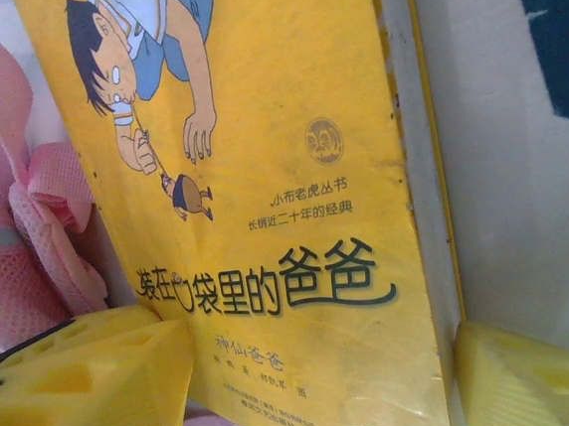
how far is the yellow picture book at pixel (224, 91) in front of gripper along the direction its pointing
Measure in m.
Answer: 0.030
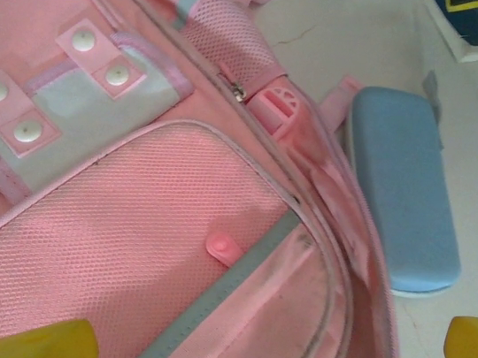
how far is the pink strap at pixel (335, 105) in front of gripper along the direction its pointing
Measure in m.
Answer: 0.259
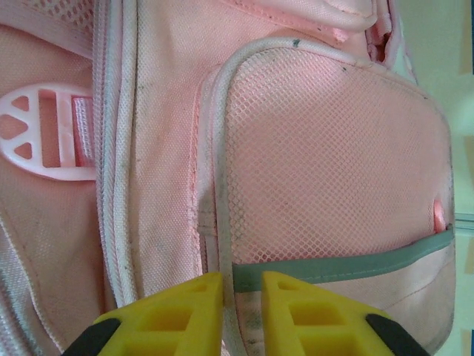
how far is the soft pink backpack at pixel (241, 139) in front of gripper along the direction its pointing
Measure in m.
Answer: 0.029
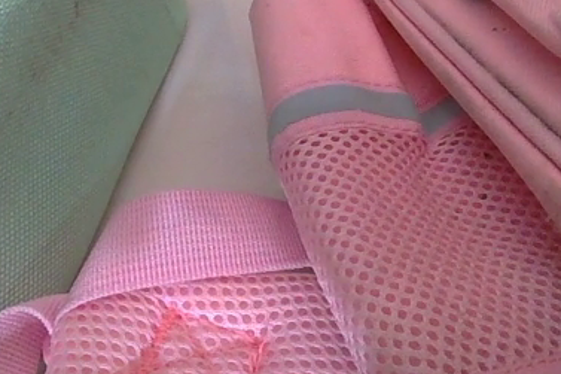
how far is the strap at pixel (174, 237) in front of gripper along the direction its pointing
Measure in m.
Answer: 0.062
